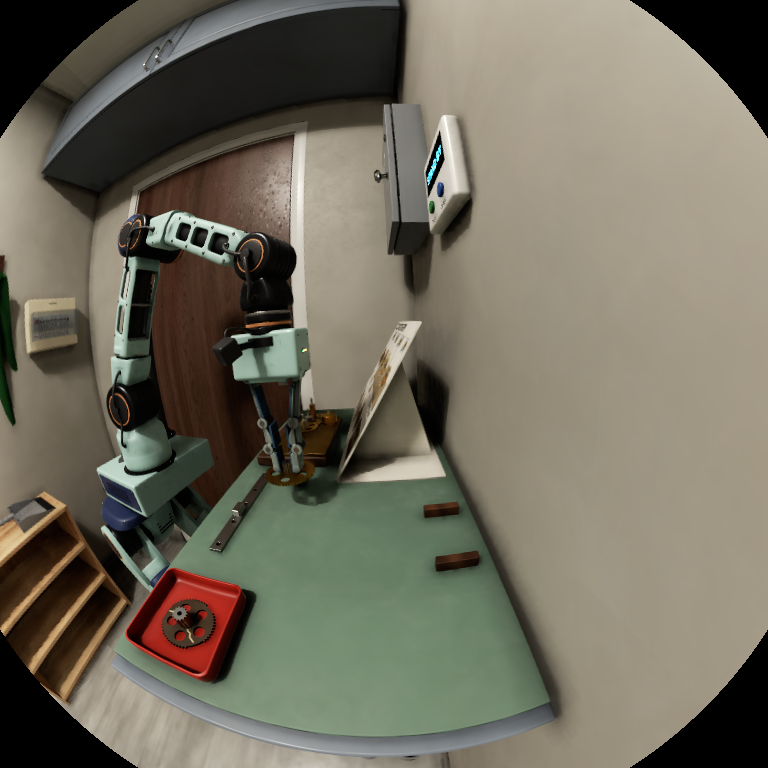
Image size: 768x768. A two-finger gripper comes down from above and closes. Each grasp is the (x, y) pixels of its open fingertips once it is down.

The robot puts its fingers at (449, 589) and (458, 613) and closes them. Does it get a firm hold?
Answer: No

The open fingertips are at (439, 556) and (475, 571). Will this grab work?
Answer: No

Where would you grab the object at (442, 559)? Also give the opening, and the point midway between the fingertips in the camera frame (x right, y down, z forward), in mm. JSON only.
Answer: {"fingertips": [[453, 549], [460, 579]], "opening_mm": 48, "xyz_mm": [83, 206, 259]}

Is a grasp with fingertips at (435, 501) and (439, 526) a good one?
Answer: Yes

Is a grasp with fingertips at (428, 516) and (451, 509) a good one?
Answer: No

